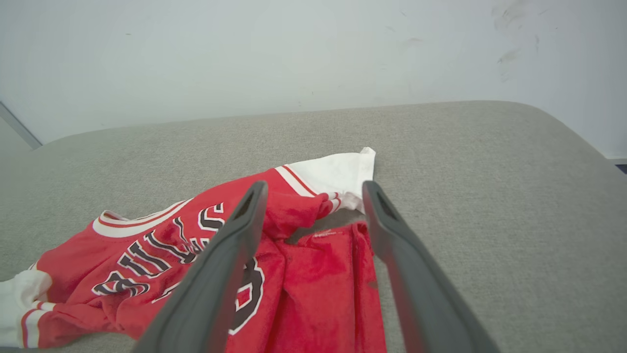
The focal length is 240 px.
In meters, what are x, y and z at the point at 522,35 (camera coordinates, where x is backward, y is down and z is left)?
(-0.471, -0.286, -0.435)

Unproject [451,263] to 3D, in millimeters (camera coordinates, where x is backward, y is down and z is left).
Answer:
(-205, 78, -121)

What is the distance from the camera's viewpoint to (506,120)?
1.176 ft

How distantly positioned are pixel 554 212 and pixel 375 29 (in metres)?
0.448

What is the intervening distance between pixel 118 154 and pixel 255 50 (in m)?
0.354

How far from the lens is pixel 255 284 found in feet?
0.650

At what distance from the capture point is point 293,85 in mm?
590

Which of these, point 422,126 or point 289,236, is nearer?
point 289,236

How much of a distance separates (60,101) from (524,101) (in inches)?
50.49

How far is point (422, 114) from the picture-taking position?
1.306ft

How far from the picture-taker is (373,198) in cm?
9.5

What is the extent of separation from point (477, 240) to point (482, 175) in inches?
3.71

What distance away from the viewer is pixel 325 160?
0.289 m

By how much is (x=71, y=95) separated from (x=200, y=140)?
602 mm

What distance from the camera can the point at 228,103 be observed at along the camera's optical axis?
2.092ft

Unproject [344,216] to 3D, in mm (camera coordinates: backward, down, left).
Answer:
(-250, 44, -33)

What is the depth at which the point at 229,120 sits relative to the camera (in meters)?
0.475

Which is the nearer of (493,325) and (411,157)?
(493,325)

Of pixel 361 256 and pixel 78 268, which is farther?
pixel 78 268

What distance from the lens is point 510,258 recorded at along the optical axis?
20.2 centimetres

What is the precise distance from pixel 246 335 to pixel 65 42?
0.834 meters

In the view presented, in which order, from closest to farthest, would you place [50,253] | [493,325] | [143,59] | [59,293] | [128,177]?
[493,325] → [59,293] → [50,253] → [128,177] → [143,59]

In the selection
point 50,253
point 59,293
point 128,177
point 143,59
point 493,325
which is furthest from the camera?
point 143,59
